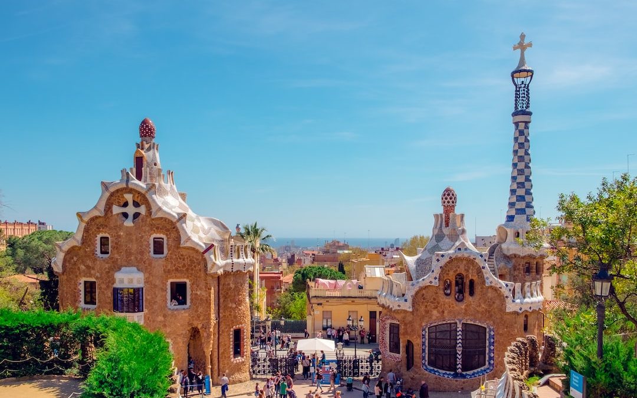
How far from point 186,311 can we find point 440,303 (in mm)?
10634

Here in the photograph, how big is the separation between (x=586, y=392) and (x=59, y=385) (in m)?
14.1

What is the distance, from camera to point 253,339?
32281 mm

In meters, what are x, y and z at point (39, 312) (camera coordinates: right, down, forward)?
(-8.92, 3.64, 17.14)

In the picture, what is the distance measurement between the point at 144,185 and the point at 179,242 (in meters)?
2.69

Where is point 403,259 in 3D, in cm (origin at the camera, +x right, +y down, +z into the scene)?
(395, 281, 2486)

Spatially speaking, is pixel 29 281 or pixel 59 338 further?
pixel 29 281

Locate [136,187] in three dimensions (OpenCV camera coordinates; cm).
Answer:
(-731, -45, 2155)

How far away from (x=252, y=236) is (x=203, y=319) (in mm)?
17093

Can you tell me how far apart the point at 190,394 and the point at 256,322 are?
36.7 feet

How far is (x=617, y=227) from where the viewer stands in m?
15.1

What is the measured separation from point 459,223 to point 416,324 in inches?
197

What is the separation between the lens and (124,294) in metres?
21.4

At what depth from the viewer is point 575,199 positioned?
1609 centimetres

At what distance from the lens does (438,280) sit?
22406mm

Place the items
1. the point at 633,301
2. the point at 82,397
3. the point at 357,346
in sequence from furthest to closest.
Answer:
1. the point at 357,346
2. the point at 633,301
3. the point at 82,397

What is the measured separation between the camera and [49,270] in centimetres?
2767

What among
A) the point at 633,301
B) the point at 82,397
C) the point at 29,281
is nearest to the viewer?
the point at 82,397

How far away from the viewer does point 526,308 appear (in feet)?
74.2

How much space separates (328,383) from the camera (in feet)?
79.0

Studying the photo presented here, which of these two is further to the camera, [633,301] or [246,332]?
[246,332]

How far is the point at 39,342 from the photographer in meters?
16.5

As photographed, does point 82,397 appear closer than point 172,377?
Yes
